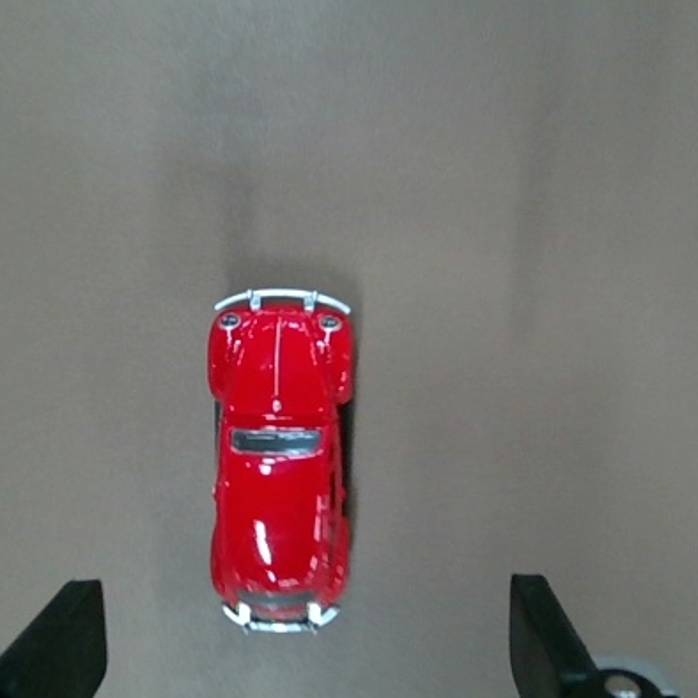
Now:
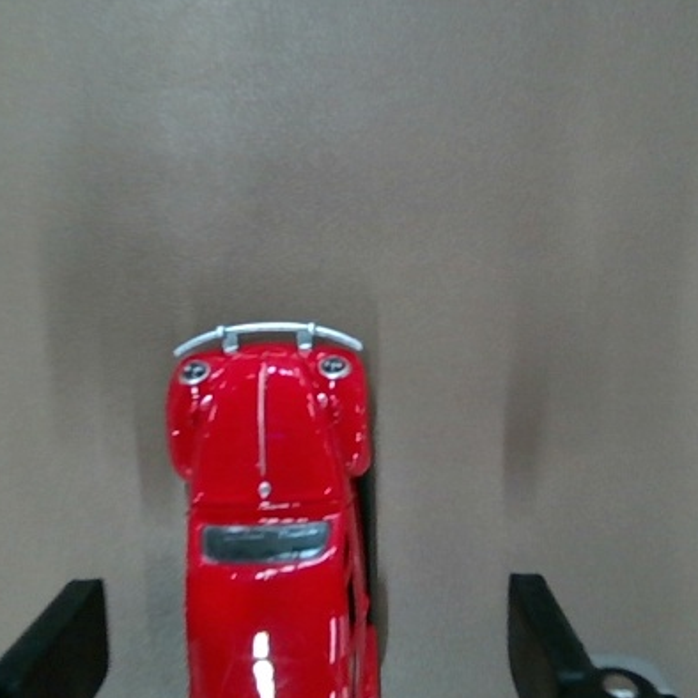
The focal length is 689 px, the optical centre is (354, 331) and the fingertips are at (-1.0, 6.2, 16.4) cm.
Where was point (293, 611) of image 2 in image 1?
[291, 490]
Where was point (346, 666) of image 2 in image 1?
[326, 537]
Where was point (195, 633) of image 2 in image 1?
[222, 503]
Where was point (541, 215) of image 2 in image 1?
[509, 212]
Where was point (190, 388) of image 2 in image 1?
[226, 333]
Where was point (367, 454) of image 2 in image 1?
[349, 389]
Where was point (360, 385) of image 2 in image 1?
[347, 338]
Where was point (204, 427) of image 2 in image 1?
[235, 361]
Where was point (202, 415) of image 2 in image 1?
[234, 353]
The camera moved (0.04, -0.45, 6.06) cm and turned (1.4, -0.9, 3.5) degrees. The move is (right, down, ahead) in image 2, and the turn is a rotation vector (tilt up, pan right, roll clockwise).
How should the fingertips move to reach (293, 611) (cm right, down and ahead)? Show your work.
In image 1: (291, 490)
Lens distortion: small
Corrected for the turn = (291, 490) rotated by (-1.4, 0.9, -3.5) degrees = (312, 511)
Disparity in y = 511 − 611 = -100 px
Pixels from centre = 511 − 331 = 180 px
Depth = (focal length × move down − pixels from centre × move ahead) ÷ disparity = (689 × (-0.45) − 180 × 6.06) ÷ (-100) = (-310.05 − 1090.8) ÷ (-100) = -1400.85 ÷ (-100) = 14.0 cm
Right of the camera = (x − centre x) × depth ÷ focal length = (293 − 354) × 14.0 ÷ 689 = -1.2 cm
Down from the camera = (y − centre y) × depth ÷ focal length = (611 − 331) × 14.0 ÷ 689 = 5.7 cm
Offset = (right, down, depth) − fingertips = (-1.2, 5.7, 14.0) − (-1.0, 6.2, 16.4) = (-0.2, -0.5, -2.4) cm
Would the fingertips close on that exact spot? yes
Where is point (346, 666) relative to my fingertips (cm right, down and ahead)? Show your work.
In image 1: (326, 537)
Lens distortion: small
Corrected for the turn = (326, 537) rotated by (-1.4, 0.9, -3.5) degrees = (350, 556)
Disparity in y = 556 − 666 = -110 px
Pixels from centre = 556 − 331 = 225 px
Depth = (focal length × move down − pixels from centre × move ahead) ÷ disparity = (689 × (-0.45) − 225 × 6.06) ÷ (-110) = (-310.05 − 1363.5) ÷ (-110) = -1673.55 ÷ (-110) = 15.2 cm
Right of the camera = (x − centre x) × depth ÷ focal length = (346 − 354) × 15.2 ÷ 689 = -0.2 cm
Down from the camera = (y − centre y) × depth ÷ focal length = (666 − 331) × 15.2 ÷ 689 = 7.4 cm
Offset = (right, down, depth) − fingertips = (-0.2, 7.4, 15.2) − (-1.0, 6.2, 16.4) = (0.8, 1.2, -1.2) cm
Would the fingertips close on that exact spot? maybe
